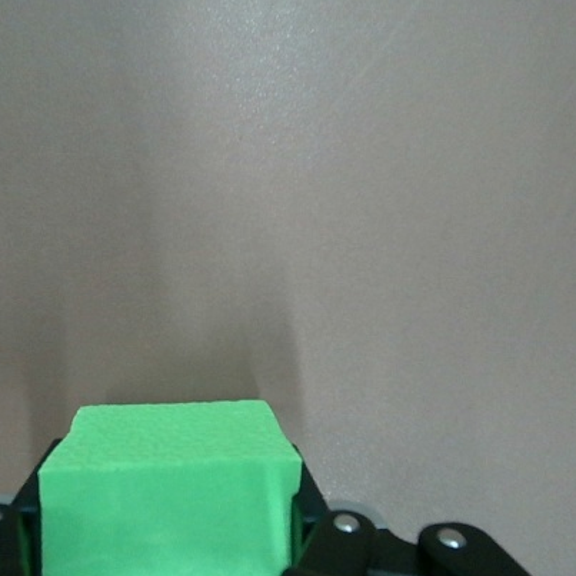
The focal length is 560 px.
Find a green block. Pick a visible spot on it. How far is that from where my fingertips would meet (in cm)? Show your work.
Where the fingertips would meet: at (175, 488), depth: about 16.4 cm
Green block: at (166, 498), depth: about 12.5 cm
Ahead = object depth - fingertip depth = 12.5 - 16.4 = -3.9 cm
Right of the fingertips: about 0.0 cm
Down from the fingertips: about -1.3 cm
Straight-line distance = sqrt(ahead^2 + right^2 + down^2) = sqrt((-3.9)^2 + 0.0^2 + (-1.3)^2) = 4.1 cm
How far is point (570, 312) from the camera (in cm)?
19.1
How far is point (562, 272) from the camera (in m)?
0.19
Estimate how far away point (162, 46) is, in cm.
19.0
